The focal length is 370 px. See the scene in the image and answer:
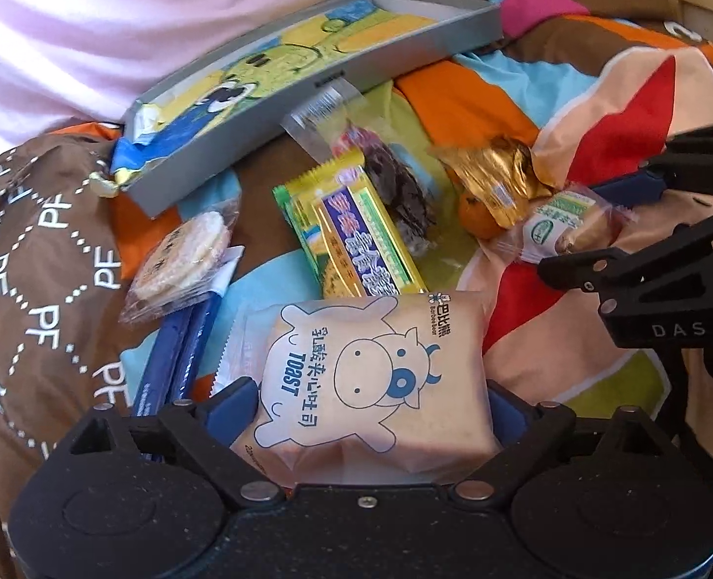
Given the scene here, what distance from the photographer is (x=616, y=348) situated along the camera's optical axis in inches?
5.16

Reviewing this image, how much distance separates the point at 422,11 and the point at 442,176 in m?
0.27

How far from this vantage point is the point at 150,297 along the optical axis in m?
0.20

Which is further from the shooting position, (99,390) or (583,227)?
(99,390)

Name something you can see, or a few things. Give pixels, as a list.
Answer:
- cow-printed toast packet (363,371)

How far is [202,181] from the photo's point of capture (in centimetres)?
24.5

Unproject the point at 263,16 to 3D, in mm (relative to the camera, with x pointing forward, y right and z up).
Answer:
(360, -120, 346)

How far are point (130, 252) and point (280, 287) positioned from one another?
14.3cm

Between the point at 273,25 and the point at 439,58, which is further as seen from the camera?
the point at 273,25

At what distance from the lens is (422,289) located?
0.19 meters

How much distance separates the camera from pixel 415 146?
0.24 m

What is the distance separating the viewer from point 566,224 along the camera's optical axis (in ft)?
0.55

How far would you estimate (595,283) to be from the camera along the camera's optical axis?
12.9cm

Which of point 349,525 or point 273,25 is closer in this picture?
point 349,525

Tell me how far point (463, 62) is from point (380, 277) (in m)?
0.22

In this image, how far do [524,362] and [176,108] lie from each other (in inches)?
17.21

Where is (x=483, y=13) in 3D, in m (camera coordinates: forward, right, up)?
(0.240, 0.108, 0.242)

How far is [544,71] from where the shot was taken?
24.0 centimetres
